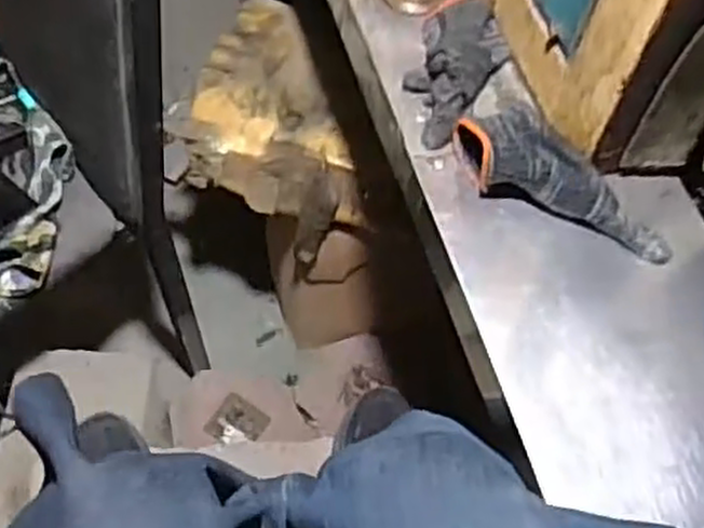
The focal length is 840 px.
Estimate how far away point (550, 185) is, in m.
0.646
